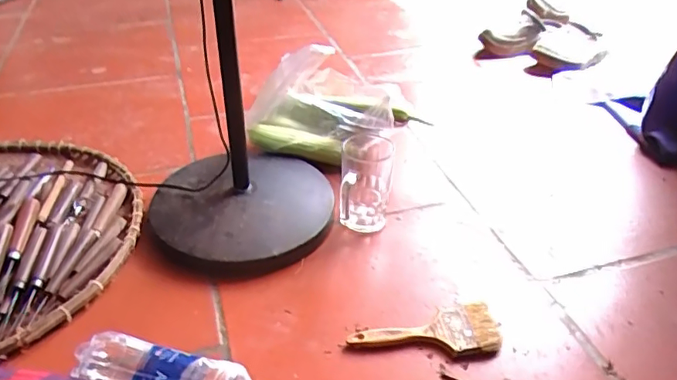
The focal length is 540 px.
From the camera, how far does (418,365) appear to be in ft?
2.021

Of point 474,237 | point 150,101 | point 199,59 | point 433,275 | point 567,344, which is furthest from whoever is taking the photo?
point 199,59

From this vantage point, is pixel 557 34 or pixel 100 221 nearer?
pixel 100 221

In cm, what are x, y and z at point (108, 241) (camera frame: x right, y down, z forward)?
(-32.0, 7.2, 75.6)

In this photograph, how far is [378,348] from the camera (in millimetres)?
632

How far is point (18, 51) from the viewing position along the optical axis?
1438mm

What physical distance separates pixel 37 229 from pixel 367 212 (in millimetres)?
465

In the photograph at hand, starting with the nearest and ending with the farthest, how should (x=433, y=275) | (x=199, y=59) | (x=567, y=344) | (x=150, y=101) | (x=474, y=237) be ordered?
(x=567, y=344) → (x=433, y=275) → (x=474, y=237) → (x=150, y=101) → (x=199, y=59)

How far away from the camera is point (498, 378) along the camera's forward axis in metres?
0.606

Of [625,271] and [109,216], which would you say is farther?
[109,216]

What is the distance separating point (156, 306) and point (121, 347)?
107 millimetres

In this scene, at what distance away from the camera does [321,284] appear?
731mm

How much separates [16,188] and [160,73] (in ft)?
1.731

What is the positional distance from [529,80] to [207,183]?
0.951m

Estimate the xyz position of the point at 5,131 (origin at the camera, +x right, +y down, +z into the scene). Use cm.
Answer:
(-67.7, -11.8, 110.2)

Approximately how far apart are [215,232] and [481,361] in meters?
0.385

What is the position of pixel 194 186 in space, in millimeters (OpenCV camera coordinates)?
(-220, -5, 828)

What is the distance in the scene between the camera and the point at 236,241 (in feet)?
2.438

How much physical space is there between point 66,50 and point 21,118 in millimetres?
417

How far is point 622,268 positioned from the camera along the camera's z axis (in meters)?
0.745

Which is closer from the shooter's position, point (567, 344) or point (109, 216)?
point (567, 344)

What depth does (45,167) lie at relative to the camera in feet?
3.101

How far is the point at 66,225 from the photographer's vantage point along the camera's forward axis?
784 millimetres
